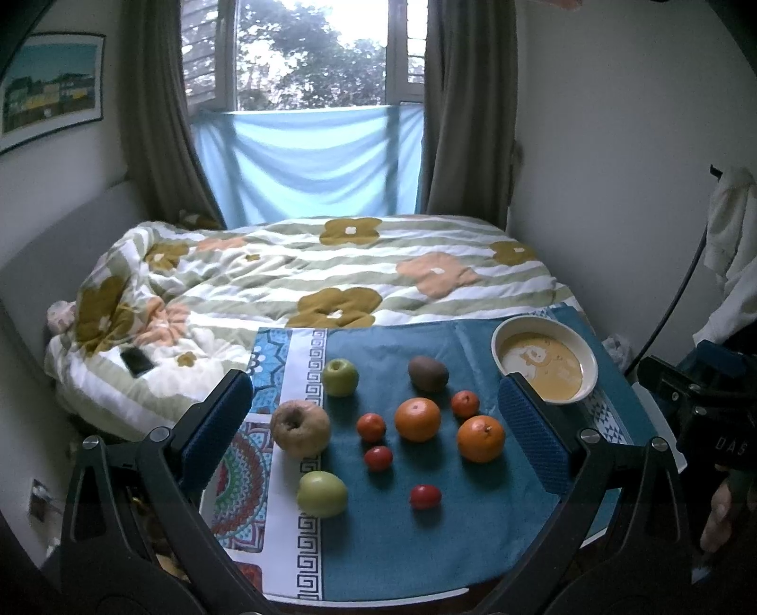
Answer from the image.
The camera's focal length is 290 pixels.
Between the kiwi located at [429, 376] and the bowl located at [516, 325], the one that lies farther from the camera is the bowl.
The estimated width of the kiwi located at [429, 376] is 6.0 centimeters.
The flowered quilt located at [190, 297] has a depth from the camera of 88.7 centimeters.
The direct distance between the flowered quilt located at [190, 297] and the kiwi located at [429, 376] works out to 89.7 centimeters.
